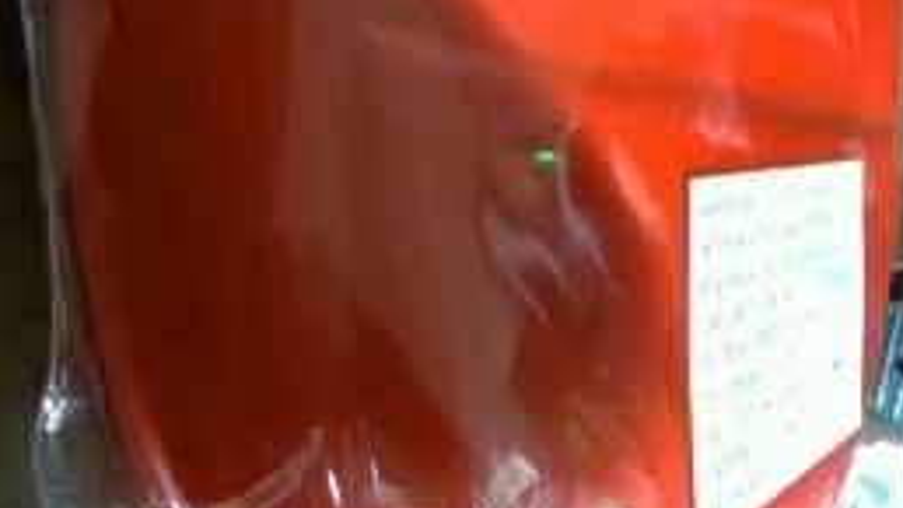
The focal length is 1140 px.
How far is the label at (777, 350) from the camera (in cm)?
13.8
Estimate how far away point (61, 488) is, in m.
0.10
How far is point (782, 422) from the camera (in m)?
0.14
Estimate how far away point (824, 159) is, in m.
0.14
